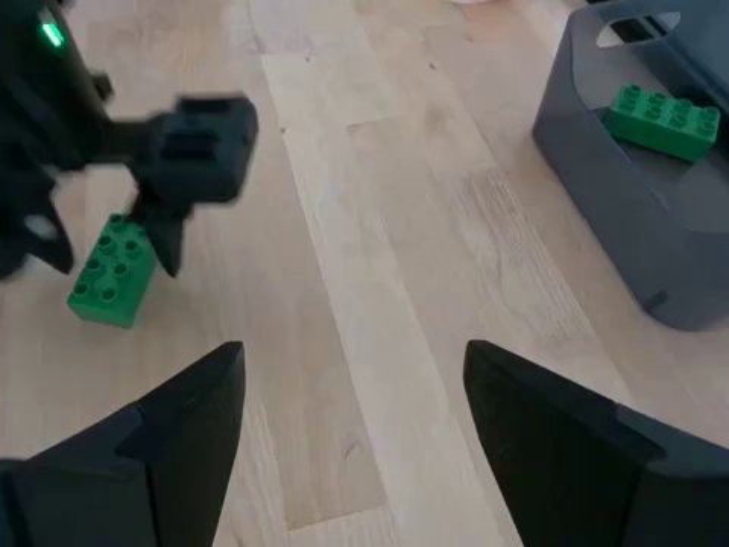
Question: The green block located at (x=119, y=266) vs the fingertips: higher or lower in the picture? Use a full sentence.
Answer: The green block located at (x=119, y=266) is higher in the picture.

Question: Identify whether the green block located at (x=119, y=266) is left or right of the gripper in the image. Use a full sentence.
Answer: The green block located at (x=119, y=266) lies to the gripper's left.

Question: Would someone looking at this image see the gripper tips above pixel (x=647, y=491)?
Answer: Yes.

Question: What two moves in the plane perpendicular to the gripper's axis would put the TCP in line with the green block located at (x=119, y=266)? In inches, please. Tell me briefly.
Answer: The gripper should go 4.2 in left and 1.1 in down.

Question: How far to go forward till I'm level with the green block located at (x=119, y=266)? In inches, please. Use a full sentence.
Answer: The remaining forward travel before the fingers are even with the green block located at (x=119, y=266) is 5.7 in.

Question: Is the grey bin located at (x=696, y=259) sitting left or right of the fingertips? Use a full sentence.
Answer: In this image, the grey bin located at (x=696, y=259) sits on the gripper's right.

